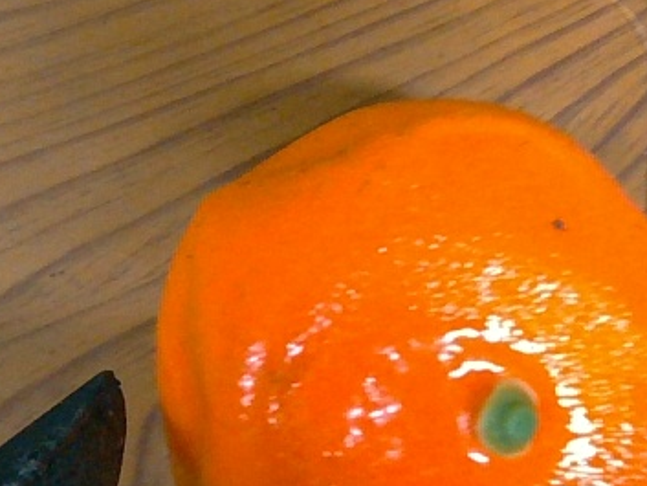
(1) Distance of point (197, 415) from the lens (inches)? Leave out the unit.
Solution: 3.2
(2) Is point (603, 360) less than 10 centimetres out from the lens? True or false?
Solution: true
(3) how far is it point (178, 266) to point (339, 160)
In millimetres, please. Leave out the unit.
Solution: 24
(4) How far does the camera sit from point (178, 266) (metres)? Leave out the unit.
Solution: 0.090
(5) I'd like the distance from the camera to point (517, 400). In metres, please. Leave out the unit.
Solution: 0.073
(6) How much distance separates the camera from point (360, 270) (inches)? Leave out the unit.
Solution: 2.9
